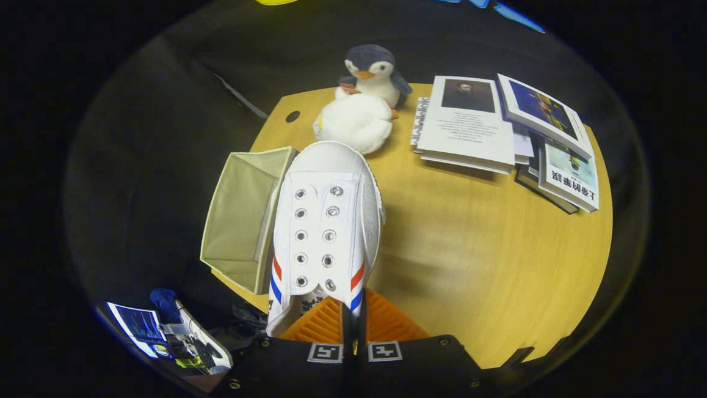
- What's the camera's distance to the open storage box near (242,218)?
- In camera coordinates, the open storage box near (242,218) has a depth of 423 mm.
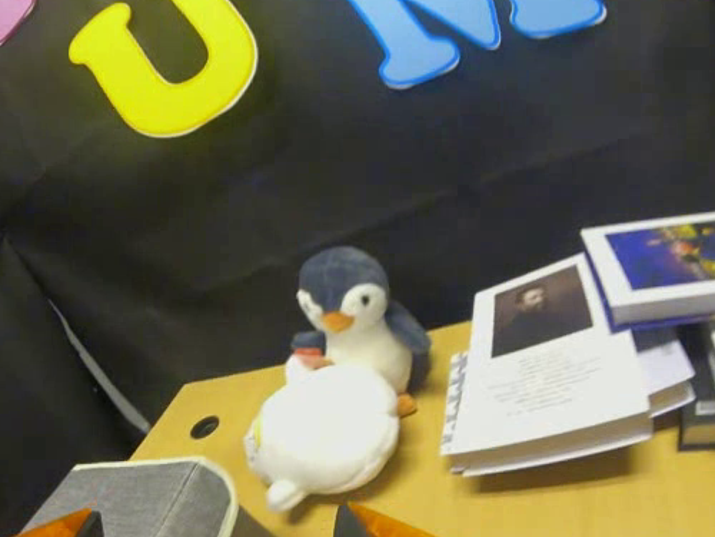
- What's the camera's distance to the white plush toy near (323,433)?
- In camera coordinates, the white plush toy near (323,433) has a depth of 438 mm.
